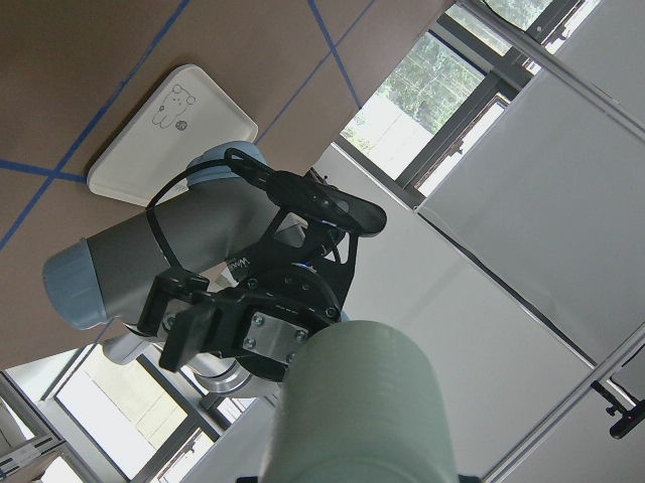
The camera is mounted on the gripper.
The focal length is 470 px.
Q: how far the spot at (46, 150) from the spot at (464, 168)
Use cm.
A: 205 centimeters.
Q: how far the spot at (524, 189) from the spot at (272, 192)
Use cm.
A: 214 centimeters.
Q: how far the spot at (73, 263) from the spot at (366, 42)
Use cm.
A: 80 centimeters.
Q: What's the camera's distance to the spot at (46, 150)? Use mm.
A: 534 millimeters.
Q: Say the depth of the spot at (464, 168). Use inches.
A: 90 inches.
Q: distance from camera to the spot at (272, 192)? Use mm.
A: 347 millimeters.
